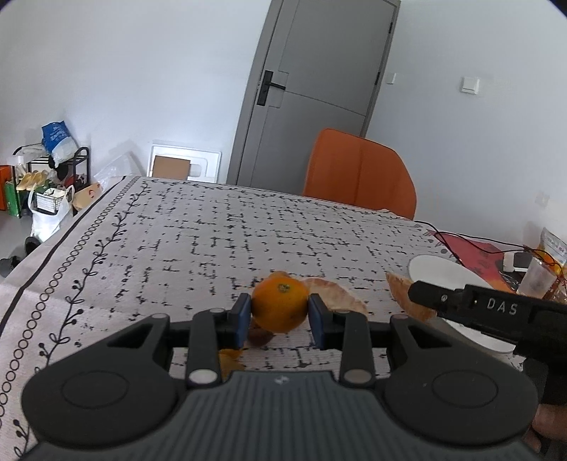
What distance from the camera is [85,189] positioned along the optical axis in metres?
1.30

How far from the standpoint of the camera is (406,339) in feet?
0.24

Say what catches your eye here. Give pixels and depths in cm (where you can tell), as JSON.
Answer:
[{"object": "orange chair", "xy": [358, 174], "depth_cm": 86.7}, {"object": "patterned tablecloth", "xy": [198, 245], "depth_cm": 30.4}, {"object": "unpeeled orange tangerine", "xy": [280, 307], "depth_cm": 13.2}, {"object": "plate", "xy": [439, 273], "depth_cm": 35.5}, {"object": "plastic cup", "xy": [535, 280]}, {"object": "grey door", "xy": [319, 89], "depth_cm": 152.0}]

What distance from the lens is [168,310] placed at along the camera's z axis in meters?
0.21

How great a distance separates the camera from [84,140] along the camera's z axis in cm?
133.0

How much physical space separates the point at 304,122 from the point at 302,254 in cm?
149.7

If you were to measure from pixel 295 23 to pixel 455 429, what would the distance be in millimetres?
1845

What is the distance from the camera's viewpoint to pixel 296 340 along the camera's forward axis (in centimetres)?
22.1

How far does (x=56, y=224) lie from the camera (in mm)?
1095

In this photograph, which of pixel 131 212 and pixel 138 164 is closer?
pixel 131 212

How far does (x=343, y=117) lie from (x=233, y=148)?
776mm

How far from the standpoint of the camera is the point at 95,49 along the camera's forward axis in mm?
1034

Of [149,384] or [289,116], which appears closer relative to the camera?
[149,384]

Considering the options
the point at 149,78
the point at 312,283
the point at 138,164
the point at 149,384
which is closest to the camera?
the point at 149,384

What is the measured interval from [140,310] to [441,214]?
1.24m

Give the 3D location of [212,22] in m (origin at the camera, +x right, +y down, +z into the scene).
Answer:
(-0.422, -1.304, 1.167)

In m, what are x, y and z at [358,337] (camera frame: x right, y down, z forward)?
(0.025, 0.033, 0.080)

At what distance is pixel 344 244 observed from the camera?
0.40m
